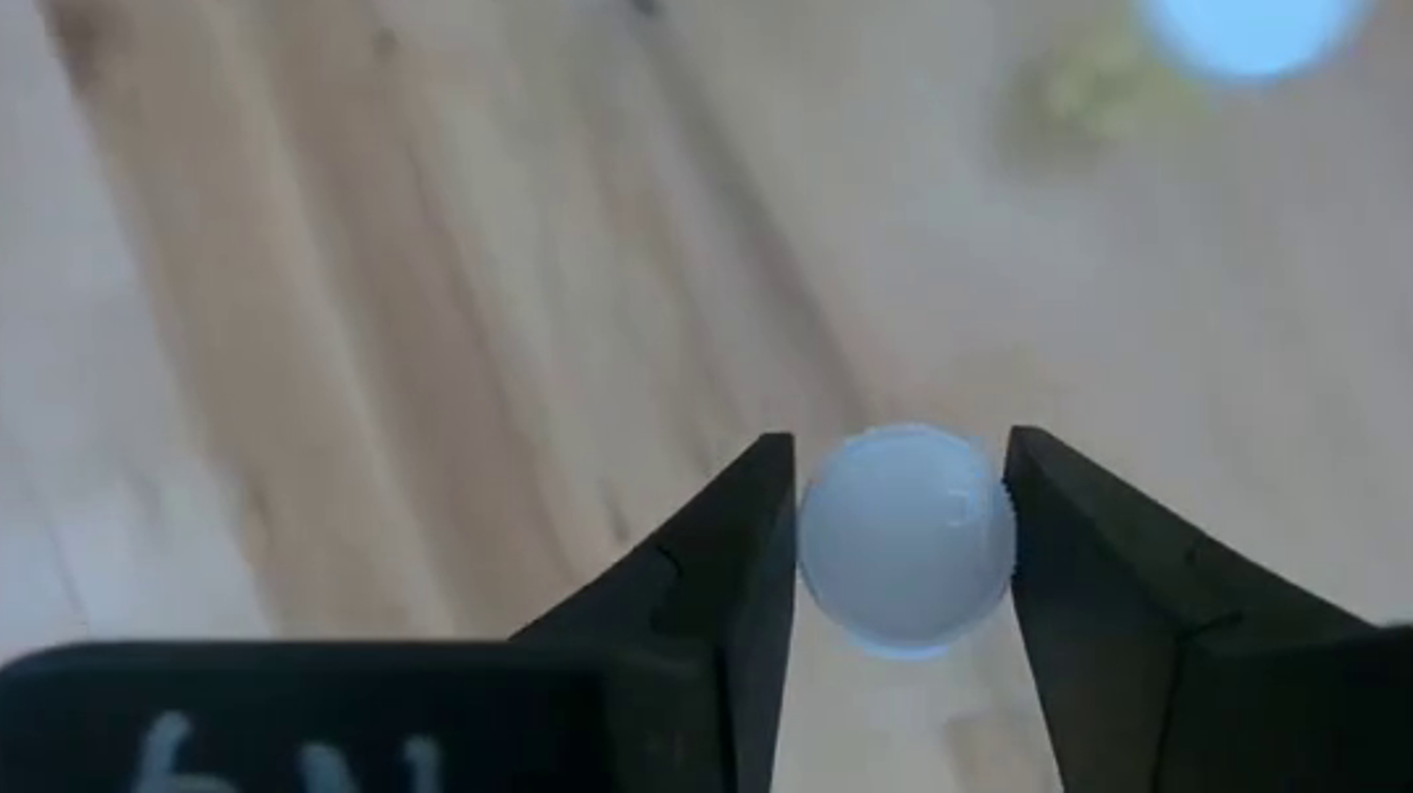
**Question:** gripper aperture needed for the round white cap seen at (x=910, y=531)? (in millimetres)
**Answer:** 26 mm

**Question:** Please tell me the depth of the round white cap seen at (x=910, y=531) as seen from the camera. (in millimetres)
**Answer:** 98 mm

